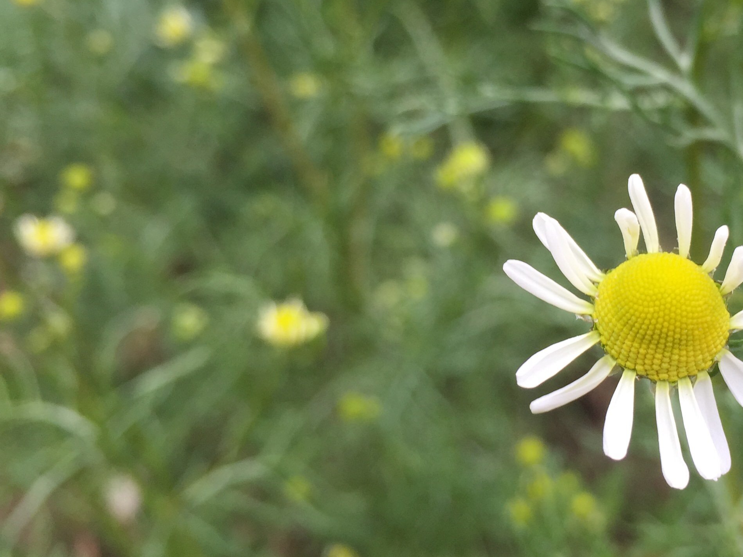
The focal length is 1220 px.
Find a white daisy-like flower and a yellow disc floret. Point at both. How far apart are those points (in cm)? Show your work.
White daisy-like flower: at (657, 333), depth ≈ 7.6 cm
Yellow disc floret: at (662, 317), depth ≈ 7.6 cm
Gap across the image ≈ 0.1 cm
Depth gap = 7.6 − 7.6 = 0.0 cm
Distance = √(gap across the image² + depth gap²) = √(0.1² + 0.0²) = 0.1 cm
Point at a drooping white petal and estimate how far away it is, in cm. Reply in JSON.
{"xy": [669, 440], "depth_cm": 7.8}
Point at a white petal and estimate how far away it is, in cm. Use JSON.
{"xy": [697, 433], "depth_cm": 7.7}
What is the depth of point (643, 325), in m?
0.076
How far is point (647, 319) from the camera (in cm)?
7.6
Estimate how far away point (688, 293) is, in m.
0.076
